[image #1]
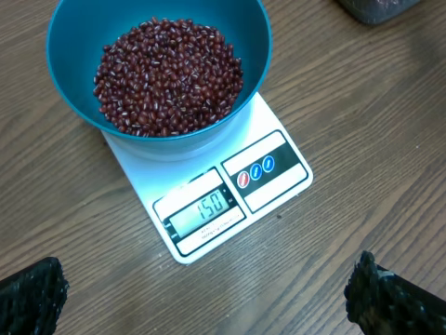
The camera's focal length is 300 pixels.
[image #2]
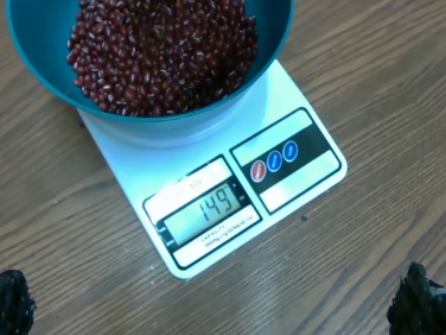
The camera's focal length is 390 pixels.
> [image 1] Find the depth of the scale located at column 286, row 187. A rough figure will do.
Somewhere near 29 centimetres.
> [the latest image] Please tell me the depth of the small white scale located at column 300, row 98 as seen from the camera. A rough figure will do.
Roughly 30 centimetres.
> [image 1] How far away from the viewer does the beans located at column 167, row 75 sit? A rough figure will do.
Close to 27 centimetres.
